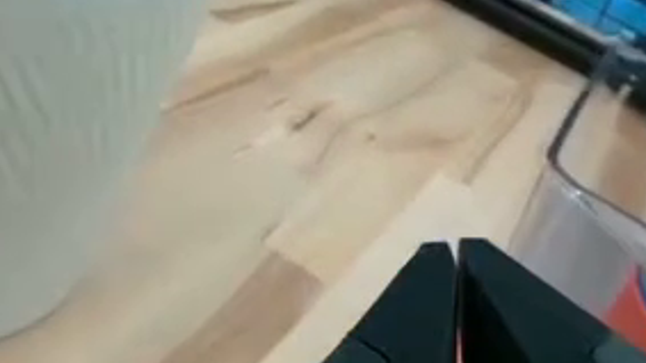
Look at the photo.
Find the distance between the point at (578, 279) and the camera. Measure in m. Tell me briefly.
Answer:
Approximately 0.300 metres.
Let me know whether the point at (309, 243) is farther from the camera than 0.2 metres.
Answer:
Yes
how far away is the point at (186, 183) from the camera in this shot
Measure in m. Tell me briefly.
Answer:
0.361 metres.
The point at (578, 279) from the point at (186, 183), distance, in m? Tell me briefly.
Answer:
roughly 0.185 metres
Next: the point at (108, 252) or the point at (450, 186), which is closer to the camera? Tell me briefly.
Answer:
That's the point at (108, 252).
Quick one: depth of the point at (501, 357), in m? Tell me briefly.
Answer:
0.079 metres or so.
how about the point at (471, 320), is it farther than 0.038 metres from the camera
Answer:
Yes
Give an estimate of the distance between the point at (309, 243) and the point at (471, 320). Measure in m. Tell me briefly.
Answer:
I get 0.269 metres.
